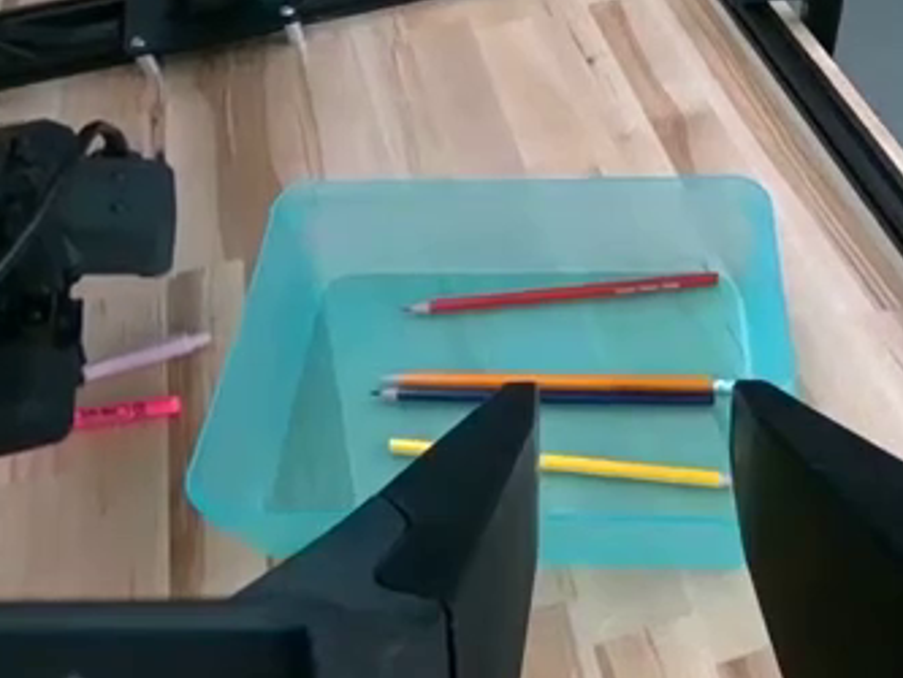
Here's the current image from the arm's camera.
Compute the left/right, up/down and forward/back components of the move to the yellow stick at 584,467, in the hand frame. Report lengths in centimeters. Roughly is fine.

0 centimeters left, 18 centimeters down and 27 centimeters forward.

